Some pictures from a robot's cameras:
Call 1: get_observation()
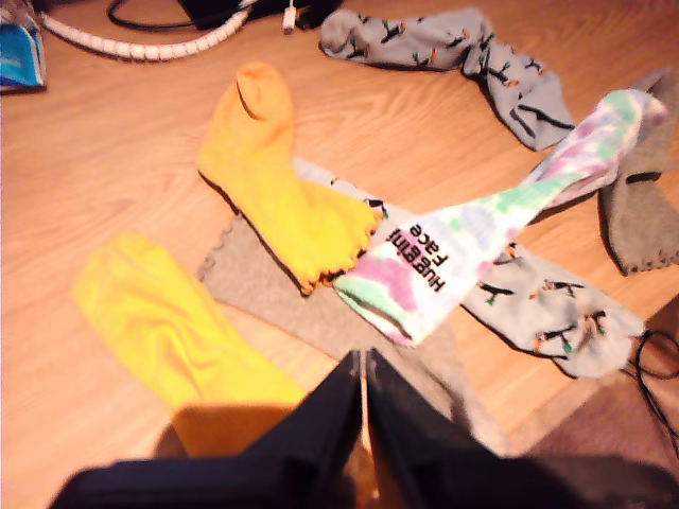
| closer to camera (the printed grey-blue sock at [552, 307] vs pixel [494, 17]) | the printed grey-blue sock at [552, 307] |
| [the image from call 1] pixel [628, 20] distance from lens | 22.0 in |
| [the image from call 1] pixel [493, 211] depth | 12.5 in |
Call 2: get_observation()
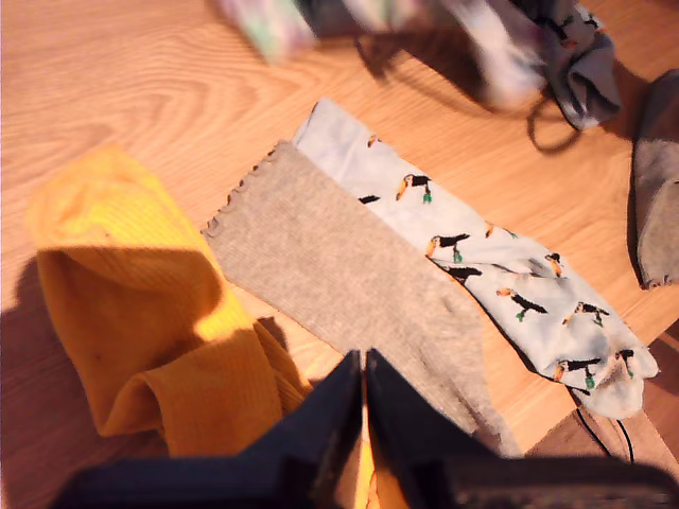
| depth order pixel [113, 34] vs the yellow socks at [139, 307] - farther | pixel [113, 34] |
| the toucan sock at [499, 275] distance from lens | 12.2 in |
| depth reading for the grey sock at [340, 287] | 10.4 in |
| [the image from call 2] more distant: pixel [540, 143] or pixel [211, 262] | pixel [540, 143] |
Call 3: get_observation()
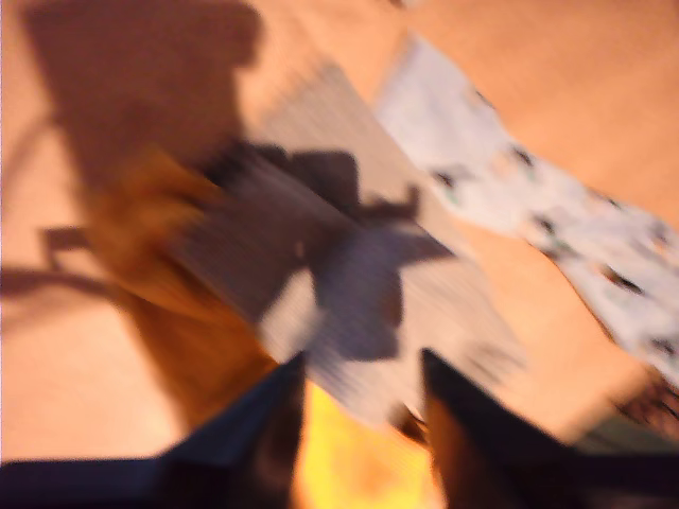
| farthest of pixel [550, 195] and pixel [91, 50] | pixel [550, 195] |
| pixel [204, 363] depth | 9.1 in |
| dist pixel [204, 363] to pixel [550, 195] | 8.1 in |
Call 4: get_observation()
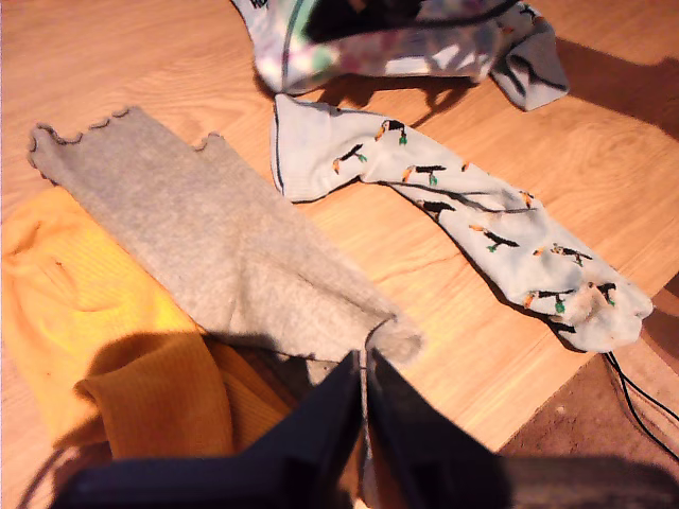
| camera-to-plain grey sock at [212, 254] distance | 9.9 in |
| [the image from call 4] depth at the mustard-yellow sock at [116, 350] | 9.0 in |
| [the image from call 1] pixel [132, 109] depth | 16.1 in |
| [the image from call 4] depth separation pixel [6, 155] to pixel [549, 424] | 30.6 in |
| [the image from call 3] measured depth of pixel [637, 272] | 11.2 in |
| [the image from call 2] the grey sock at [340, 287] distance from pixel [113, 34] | 7.9 in |
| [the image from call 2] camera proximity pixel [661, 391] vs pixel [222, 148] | pixel [222, 148] |
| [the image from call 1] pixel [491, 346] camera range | 12.8 in |
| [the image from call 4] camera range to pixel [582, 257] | 12.4 in |
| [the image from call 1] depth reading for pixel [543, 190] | 12.5 in |
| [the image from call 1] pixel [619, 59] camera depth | 20.3 in |
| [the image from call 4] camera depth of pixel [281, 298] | 10.2 in |
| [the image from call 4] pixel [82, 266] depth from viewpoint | 9.5 in |
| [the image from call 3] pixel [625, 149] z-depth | 11.7 in |
